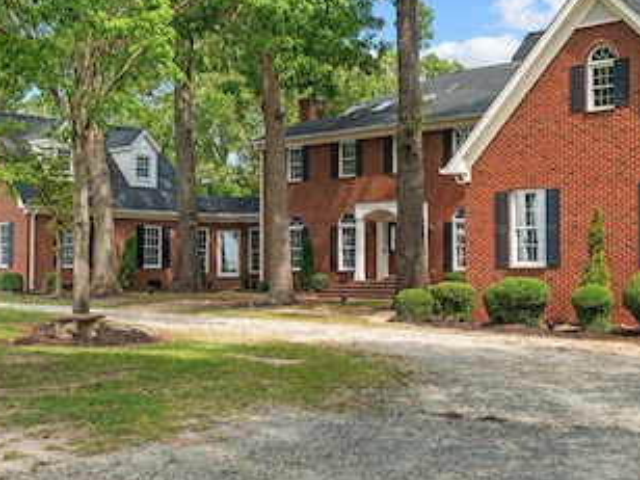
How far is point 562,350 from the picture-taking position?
1613 centimetres

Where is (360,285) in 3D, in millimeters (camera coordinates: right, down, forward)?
(1382, 1545, 32401)

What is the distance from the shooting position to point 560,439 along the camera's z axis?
8.36 metres

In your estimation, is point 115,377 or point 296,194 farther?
point 296,194

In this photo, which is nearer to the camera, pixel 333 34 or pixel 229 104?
pixel 333 34

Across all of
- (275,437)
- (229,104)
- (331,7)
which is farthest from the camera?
(229,104)

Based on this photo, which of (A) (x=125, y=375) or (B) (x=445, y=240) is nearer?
(A) (x=125, y=375)

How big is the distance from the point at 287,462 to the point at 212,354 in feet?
24.6

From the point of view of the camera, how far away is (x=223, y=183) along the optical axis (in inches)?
2169

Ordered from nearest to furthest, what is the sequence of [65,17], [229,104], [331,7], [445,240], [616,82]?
1. [65,17]
2. [616,82]
3. [331,7]
4. [445,240]
5. [229,104]

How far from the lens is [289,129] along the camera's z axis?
36345 mm

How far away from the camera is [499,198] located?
2145 cm

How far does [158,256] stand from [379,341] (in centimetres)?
2350

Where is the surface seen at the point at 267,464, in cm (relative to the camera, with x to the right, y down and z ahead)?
(-40, 171, 733)

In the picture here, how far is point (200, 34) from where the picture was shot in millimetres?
25178

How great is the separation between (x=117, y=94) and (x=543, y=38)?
9040mm

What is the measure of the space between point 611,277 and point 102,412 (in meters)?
12.8

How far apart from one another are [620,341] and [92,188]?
69.1ft

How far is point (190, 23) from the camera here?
24.4m

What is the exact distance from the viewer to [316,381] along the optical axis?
1183cm

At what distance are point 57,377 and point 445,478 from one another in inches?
265

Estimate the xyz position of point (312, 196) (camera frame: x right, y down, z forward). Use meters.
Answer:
(-0.26, -1.60, 34.76)

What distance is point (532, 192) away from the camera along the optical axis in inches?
824
